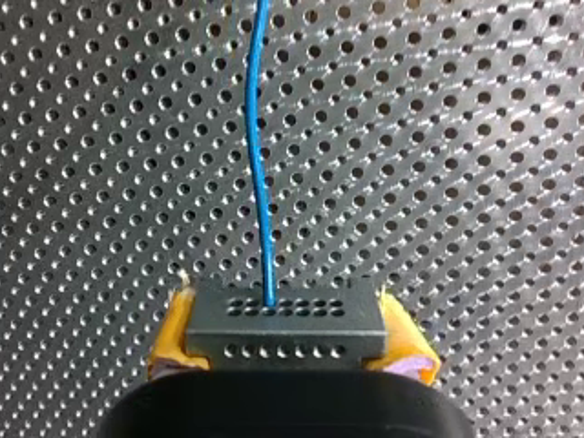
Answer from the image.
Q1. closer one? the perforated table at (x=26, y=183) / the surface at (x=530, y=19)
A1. the surface at (x=530, y=19)

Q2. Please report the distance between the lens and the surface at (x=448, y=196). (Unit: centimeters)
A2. 37 centimetres

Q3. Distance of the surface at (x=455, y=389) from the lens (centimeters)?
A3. 42 centimetres

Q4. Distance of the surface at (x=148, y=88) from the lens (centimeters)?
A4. 36 centimetres

